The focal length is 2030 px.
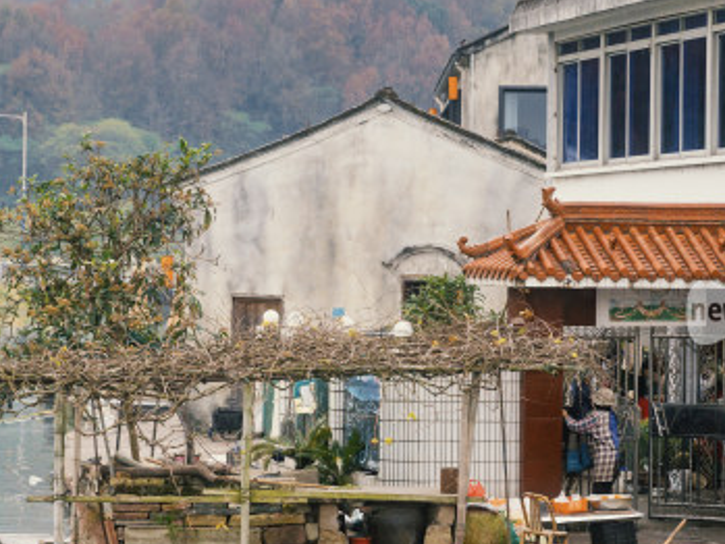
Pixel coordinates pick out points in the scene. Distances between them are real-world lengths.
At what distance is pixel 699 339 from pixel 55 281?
878cm

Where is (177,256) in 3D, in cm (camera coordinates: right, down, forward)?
(-301, -25, 3295)

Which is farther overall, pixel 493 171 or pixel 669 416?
pixel 493 171

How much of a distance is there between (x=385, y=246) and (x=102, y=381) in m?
15.6

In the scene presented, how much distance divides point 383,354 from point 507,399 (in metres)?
3.73

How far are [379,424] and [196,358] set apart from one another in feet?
12.9

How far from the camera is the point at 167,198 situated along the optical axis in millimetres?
29033

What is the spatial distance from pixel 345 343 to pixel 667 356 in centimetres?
739

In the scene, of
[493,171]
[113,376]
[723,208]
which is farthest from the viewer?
[493,171]

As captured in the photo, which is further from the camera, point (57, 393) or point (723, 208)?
point (723, 208)

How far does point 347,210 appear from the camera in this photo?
35657mm

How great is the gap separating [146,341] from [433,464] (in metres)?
5.06

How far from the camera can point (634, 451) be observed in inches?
987

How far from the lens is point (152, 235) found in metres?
28.7

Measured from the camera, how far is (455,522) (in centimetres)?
2150

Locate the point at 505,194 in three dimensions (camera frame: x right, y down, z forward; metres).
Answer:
(2.49, -1.36, 35.44)

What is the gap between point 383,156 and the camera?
35659 millimetres

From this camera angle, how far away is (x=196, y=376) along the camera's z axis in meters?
20.5

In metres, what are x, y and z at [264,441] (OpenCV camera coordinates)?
(-1.19, 2.07, 24.72)

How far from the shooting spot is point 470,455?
2222 centimetres

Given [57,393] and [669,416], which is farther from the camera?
[669,416]

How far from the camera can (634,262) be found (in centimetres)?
2370

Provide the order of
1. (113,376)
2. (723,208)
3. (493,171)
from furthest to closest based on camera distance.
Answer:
(493,171) > (723,208) > (113,376)
